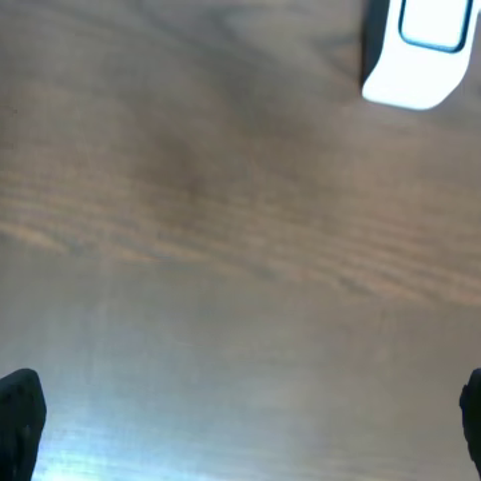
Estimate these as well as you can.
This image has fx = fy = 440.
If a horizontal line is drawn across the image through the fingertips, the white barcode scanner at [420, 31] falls above it.
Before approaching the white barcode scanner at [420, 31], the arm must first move 15.7 centimeters right and 7.1 centimeters up.
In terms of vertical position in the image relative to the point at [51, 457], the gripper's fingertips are further up.
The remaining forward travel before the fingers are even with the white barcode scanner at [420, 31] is 37.1 centimeters.
